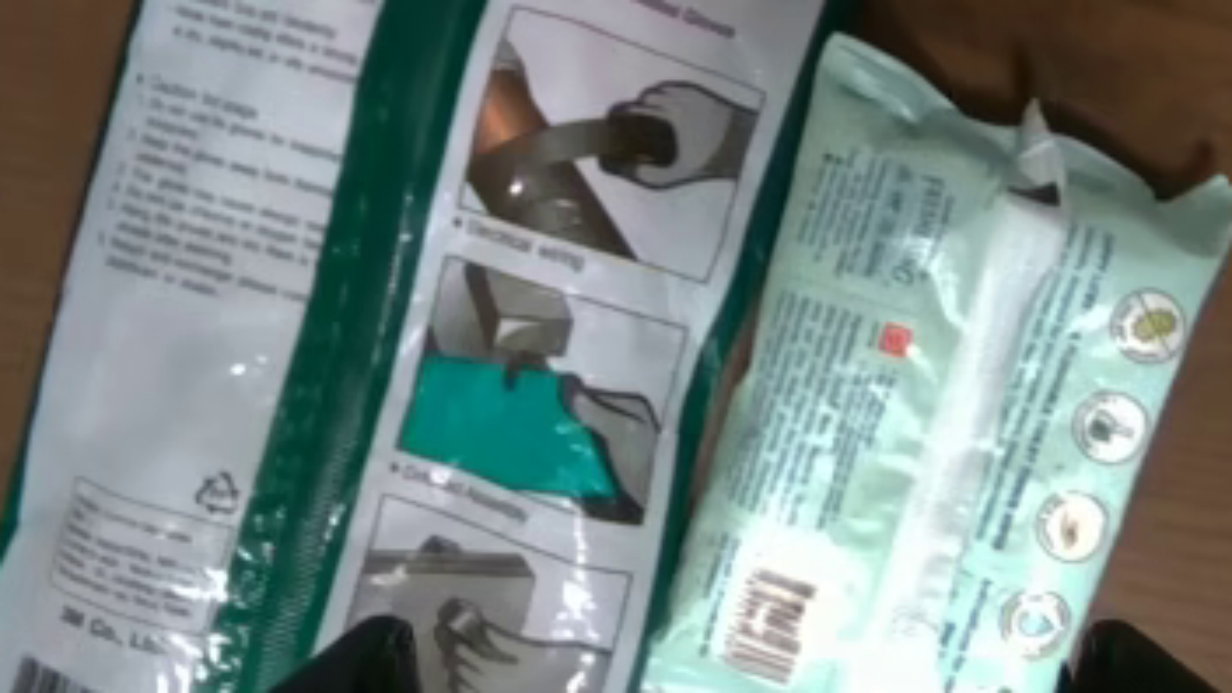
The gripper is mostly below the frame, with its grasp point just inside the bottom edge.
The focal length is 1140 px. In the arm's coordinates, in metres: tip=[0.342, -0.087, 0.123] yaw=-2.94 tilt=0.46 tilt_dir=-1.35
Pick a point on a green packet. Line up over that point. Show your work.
Green packet: at (992, 278)
Going straight down, the gripper lands at: (732, 465)
Gap right in the image ≈ 0.045 m
Gap up in the image ≈ 0.036 m
Image right, in the arm's axes = (cos(yaw), sin(yaw)) = (cos(-2.94), sin(-2.94)) = (-0.980, -0.200)
Image up, in the arm's axes = (-sin(yaw), cos(yaw)) = (0.200, -0.980)
Move = gap right × image right + gap up × image up = 0.045 × (-0.980, -0.200) + 0.036 × (0.200, -0.980) = (-0.037, -0.044) m
Goal = tip + move = (0.342, -0.087) + (-0.037, -0.044) = (0.305, -0.131) m
Length of the move = √((-0.037)² + (-0.044)²) = 0.057 m
Already lined up (within 0.02 m)? 0.057 ≥ 0.02, so no
